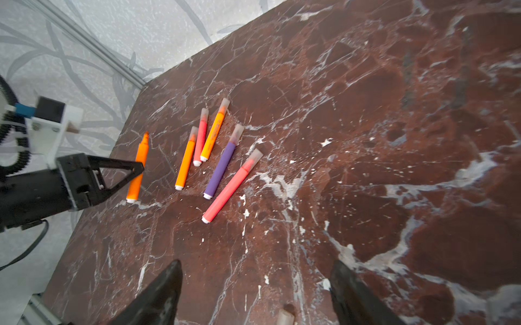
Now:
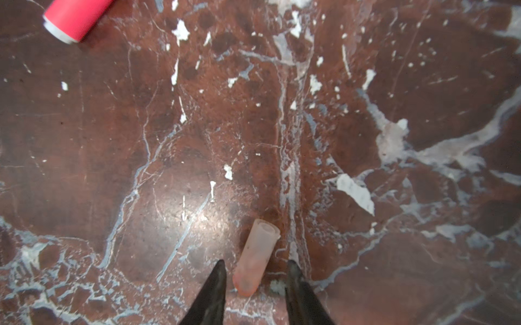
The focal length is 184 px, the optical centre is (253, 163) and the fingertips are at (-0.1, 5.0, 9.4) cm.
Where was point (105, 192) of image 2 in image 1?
[211, 293]
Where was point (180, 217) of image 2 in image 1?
[243, 309]
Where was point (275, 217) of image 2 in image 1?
[293, 308]
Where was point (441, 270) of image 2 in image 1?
out of view
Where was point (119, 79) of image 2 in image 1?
[222, 235]
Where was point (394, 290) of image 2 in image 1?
out of view
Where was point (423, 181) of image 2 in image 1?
[374, 282]
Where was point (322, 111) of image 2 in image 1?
[307, 243]
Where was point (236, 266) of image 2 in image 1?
out of view
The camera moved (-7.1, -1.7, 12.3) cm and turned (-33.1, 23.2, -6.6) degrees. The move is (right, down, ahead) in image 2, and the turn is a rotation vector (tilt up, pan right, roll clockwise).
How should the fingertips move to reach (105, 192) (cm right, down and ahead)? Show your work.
Match in image 1: (211, 293)
Lens distortion: small, but non-square pixels can throw off triangulation
Estimated depth ≈ 11.9 cm
Right of the camera = (x - centre x) · depth / focal length = (105 - 253) · 11.9 / 184 = -9.6 cm
Down from the camera = (y - centre y) · depth / focal length = (192 - 163) · 11.9 / 184 = 1.9 cm
From the fingertips = (right, down, depth) - fingertips = (-9.6, 1.9, 11.9) - (-0.1, 5.0, 9.4) = (-9.5, -3.1, 2.5) cm
Would closing now pinch that exact spot? no
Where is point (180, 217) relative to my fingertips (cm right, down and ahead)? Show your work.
Match in image 1: (243, 309)
Lens distortion: small, but non-square pixels can throw off triangulation
Estimated depth ≈ 11.5 cm
Right of the camera ≈ -4.6 cm
Down from the camera ≈ 3.2 cm
From the fingertips = (right, down, depth) - fingertips = (-4.6, 3.2, 11.5) - (-0.1, 5.0, 9.4) = (-4.5, -1.8, 2.1) cm
Would closing now pinch that exact spot? no
